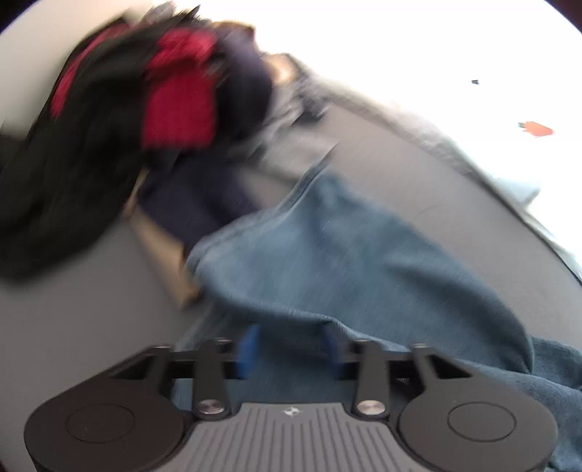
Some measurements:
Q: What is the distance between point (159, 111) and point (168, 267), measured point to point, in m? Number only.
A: 0.169
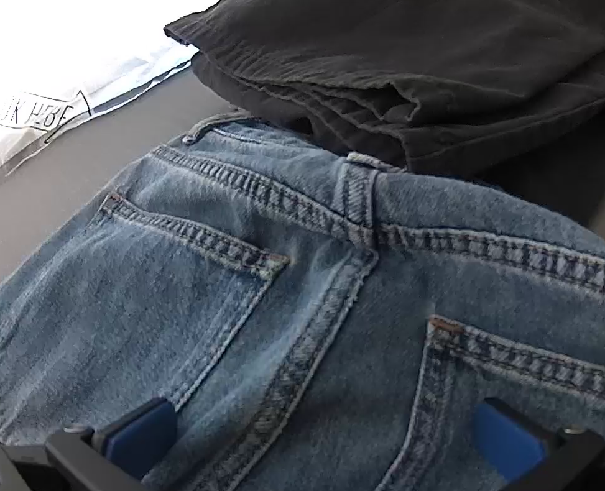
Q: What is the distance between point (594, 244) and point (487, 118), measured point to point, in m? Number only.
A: 0.098
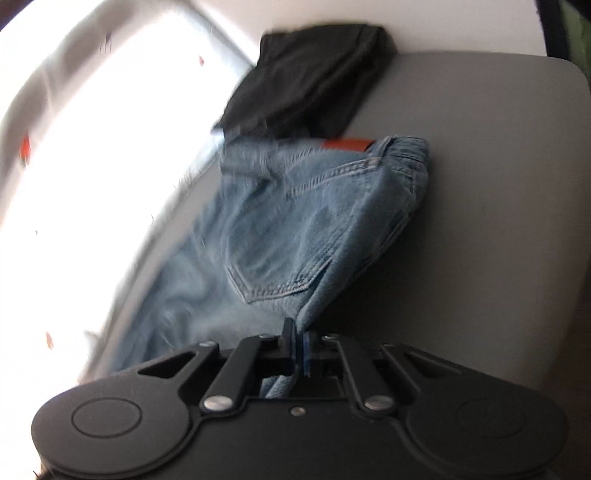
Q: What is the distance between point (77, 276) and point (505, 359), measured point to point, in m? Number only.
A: 0.789
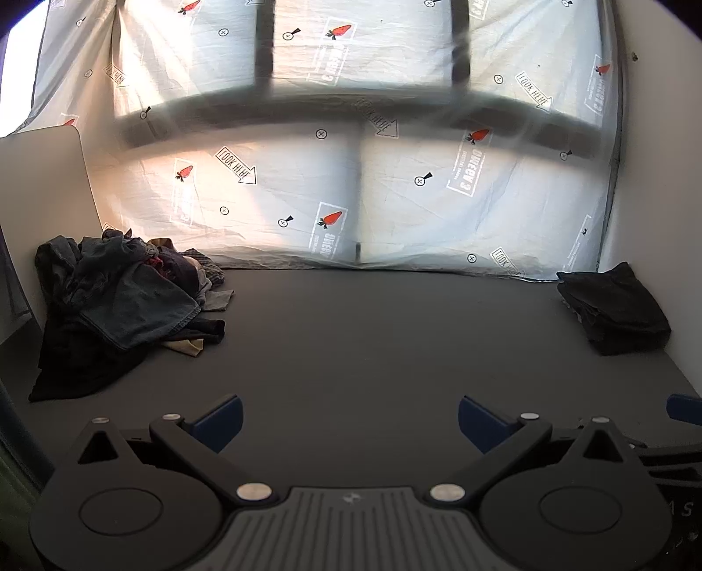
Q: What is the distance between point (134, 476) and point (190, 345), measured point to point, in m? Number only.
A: 0.627
